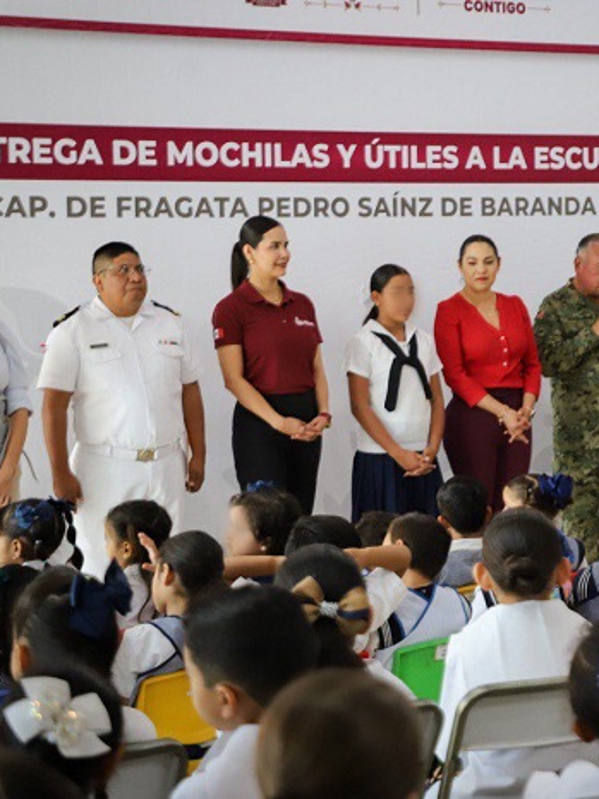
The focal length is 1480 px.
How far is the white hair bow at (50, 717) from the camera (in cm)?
191.4
